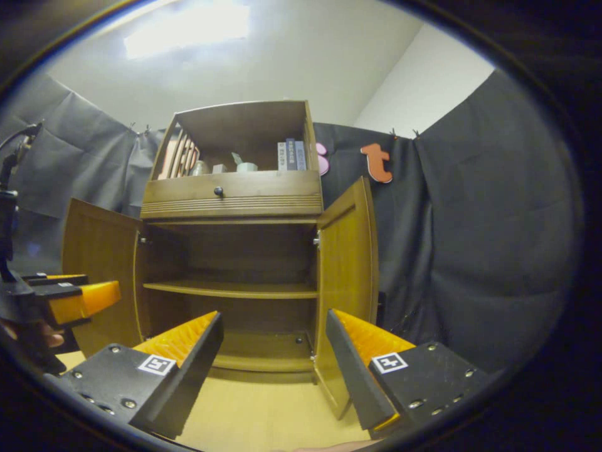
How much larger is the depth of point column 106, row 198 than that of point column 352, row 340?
20.1 in
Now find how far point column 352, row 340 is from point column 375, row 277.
5.8 in
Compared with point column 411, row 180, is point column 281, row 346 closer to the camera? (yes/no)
yes
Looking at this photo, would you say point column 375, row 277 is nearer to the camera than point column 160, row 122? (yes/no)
yes
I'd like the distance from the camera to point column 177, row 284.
21.1 in
